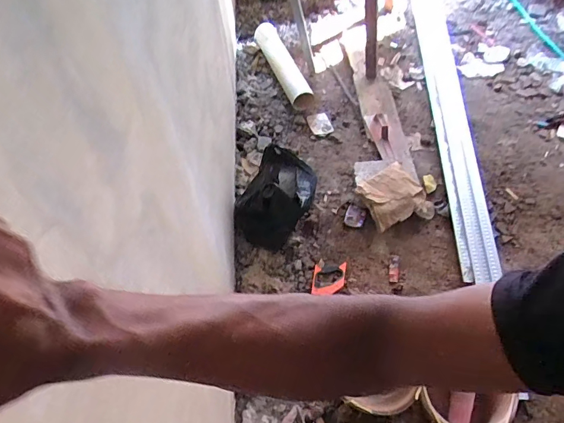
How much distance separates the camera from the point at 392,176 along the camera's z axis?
5.578 ft

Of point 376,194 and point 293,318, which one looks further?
point 376,194

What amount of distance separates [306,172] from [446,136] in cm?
61.0

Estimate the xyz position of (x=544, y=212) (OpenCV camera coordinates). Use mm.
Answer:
(1023, 6, 1655)

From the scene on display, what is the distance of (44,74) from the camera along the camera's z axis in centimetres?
41.6

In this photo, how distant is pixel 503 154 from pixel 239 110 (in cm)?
118.0

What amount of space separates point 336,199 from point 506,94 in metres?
0.882

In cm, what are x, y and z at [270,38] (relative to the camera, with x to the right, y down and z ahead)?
(-6.1, -91.1, 223.3)

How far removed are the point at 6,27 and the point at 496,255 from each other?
1.592 meters

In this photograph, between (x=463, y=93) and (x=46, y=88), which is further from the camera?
(x=463, y=93)

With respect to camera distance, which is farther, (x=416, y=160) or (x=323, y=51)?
(x=323, y=51)

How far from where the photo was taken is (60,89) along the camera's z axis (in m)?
0.440

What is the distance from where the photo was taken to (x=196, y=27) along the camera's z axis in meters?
1.240

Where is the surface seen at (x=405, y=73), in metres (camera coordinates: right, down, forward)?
(0.576, -0.643, 1.974)

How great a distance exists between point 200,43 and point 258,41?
1.157m

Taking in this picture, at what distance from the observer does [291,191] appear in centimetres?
147.8

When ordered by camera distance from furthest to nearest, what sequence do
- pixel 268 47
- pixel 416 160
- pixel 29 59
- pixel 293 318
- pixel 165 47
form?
pixel 268 47
pixel 416 160
pixel 165 47
pixel 29 59
pixel 293 318

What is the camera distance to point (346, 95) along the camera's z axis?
6.601ft

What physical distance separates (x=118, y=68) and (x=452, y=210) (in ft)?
4.930

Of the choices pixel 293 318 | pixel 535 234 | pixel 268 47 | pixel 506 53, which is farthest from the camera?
pixel 268 47

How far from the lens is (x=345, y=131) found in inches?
76.32

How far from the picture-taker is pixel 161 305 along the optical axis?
0.271 meters

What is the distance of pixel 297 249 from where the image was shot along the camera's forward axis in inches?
63.00
